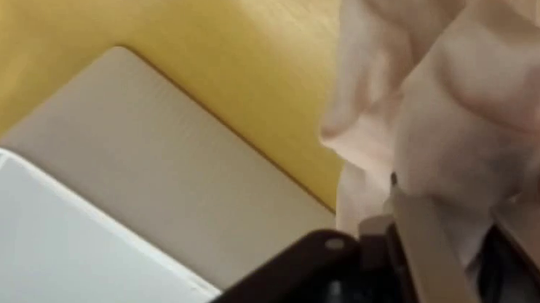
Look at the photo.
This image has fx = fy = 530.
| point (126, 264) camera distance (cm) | 67.9 |
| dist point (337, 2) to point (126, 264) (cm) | 43.3 |
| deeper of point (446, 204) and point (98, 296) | point (98, 296) |
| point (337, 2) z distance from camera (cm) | 40.4 |
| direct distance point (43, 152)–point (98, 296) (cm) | 30.6 |
